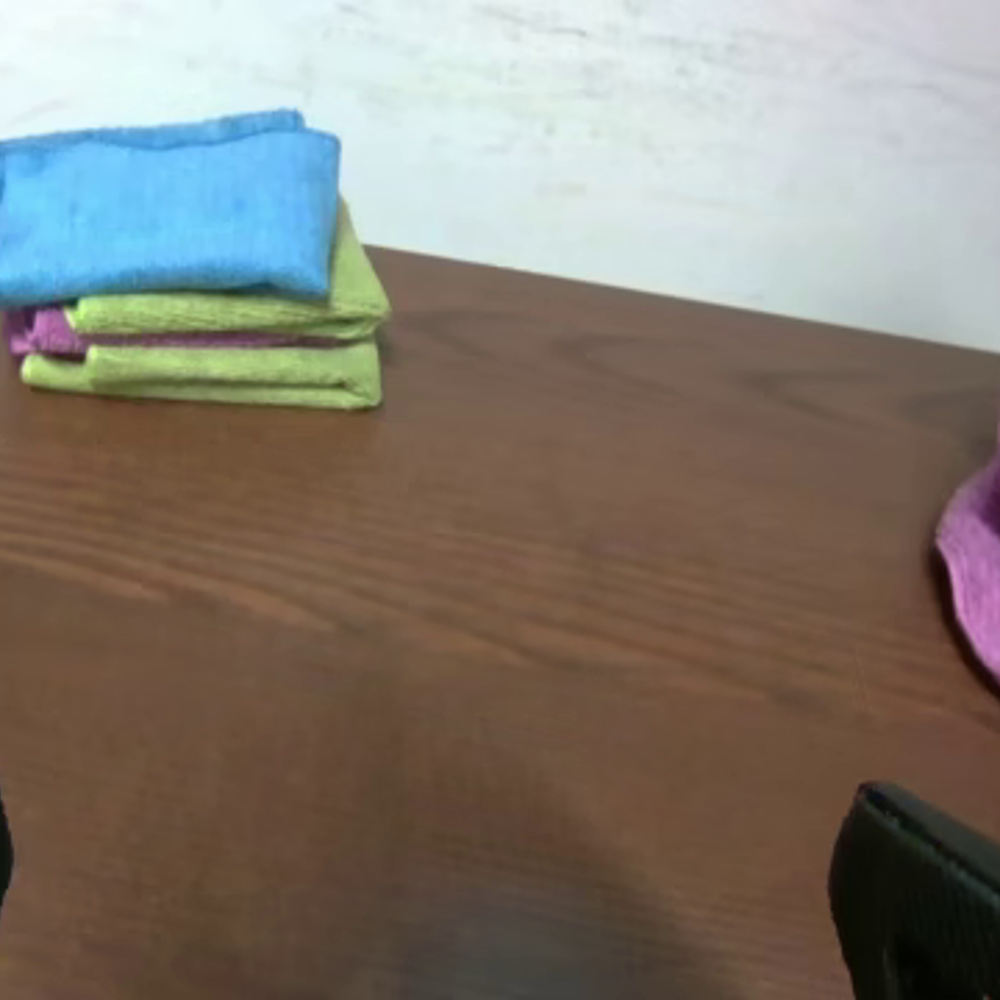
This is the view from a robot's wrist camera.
Q: lateral offset of the yellow-green cloth at 276,376 from the end effector's fingertips.
A) right by 7 cm
B) left by 7 cm

B)

Q: lateral offset of the blue cloth at 176,206 from the end effector's fingertips.
A) right by 11 cm
B) left by 11 cm

B)

If the end effector travels 80 cm straight along where it's pointed, does it stop short of the blue cloth at 176,206?
A) Yes
B) No

B)

up or down in the picture so the gripper points at the blue cloth at 176,206
A) down
B) up

B)

What is the depth gap between the gripper fingertips and the yellow-green cloth at 276,376, along the approach direction only?
A) 16 cm
B) 34 cm
C) 71 cm
D) 147 cm

B)

